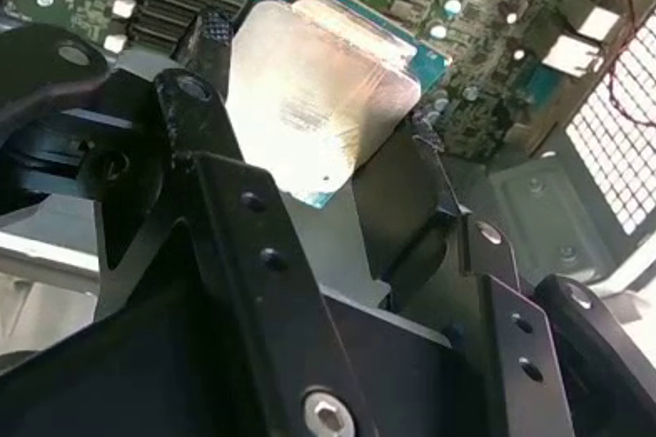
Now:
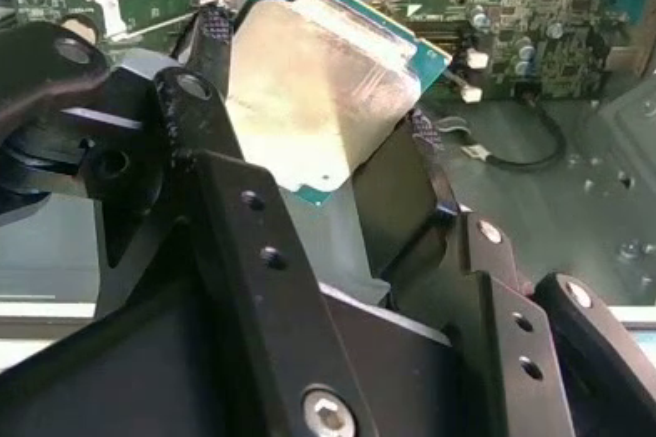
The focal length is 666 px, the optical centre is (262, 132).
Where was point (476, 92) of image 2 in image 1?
hidden
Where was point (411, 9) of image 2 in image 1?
hidden
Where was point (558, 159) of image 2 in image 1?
hidden
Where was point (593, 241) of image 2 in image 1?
hidden
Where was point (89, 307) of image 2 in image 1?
out of view
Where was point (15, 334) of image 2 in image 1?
out of view
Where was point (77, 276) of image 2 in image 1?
out of view
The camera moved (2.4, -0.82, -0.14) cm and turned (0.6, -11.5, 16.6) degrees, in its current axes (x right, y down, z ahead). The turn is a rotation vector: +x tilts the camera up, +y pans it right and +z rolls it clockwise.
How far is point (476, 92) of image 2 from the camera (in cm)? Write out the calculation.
Same point in image 1: hidden, so can't triangulate
Depth by eye ≈ 33.2 cm
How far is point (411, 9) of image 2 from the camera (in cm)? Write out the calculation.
Same point in image 1: hidden, so can't triangulate
Depth by eye ≈ 32.7 cm
